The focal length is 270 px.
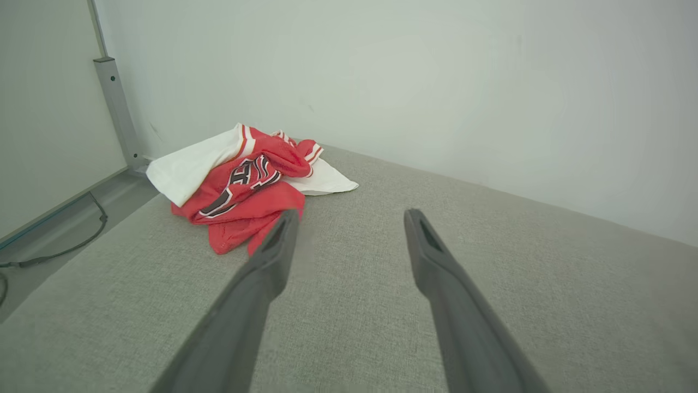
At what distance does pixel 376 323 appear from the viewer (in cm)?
22.6

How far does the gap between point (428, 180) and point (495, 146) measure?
10.15 inches

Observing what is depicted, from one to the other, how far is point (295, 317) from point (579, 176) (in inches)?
27.08

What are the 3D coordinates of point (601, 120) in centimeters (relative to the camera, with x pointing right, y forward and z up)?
(51.8, 52.2, 13.9)

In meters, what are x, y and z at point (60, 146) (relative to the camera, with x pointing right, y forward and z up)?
(-0.656, 0.574, 0.098)

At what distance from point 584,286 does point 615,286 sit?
0.048 m

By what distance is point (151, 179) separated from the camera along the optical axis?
0.284m

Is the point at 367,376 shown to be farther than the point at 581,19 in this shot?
No

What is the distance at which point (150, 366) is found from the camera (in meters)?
0.185

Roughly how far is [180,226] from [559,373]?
383 mm

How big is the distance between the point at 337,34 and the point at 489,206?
438mm

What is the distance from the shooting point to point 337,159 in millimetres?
455

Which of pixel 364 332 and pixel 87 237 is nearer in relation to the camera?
pixel 364 332

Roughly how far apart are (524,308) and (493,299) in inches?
1.22

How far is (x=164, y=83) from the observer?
0.671m

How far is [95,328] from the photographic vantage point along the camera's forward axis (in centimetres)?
19.8

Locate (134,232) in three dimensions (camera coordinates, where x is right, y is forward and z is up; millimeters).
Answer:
(-229, 280, -47)

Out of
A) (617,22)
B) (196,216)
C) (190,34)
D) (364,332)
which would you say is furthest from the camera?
(190,34)

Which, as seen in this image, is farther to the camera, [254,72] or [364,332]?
[254,72]

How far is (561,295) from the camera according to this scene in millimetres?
273

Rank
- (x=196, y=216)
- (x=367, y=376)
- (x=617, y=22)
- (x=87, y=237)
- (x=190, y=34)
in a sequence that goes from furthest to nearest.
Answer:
(x=87, y=237) → (x=190, y=34) → (x=617, y=22) → (x=196, y=216) → (x=367, y=376)

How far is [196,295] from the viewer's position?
226 mm

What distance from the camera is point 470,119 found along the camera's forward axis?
572 mm
